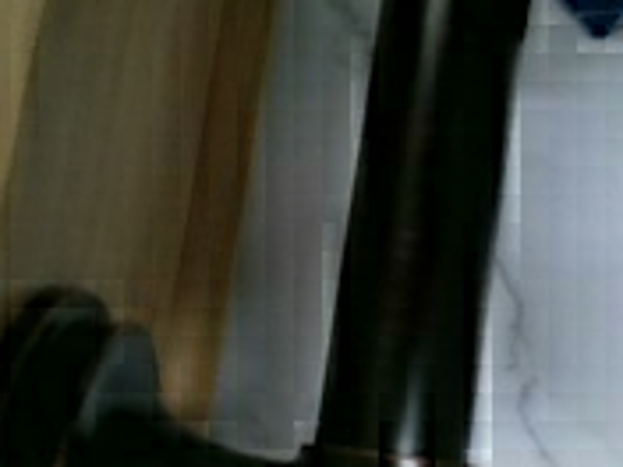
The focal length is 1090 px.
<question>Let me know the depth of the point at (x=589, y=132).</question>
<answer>Somewhere near 230mm.</answer>
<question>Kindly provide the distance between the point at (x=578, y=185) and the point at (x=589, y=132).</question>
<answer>Best guess: 12mm.</answer>
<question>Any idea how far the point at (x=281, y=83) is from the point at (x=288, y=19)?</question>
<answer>About 13mm.</answer>
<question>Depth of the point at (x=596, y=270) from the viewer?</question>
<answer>224mm or so.</answer>
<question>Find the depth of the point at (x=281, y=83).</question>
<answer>It's 226mm away.</answer>
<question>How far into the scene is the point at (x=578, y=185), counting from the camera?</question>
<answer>Close to 228mm.</answer>
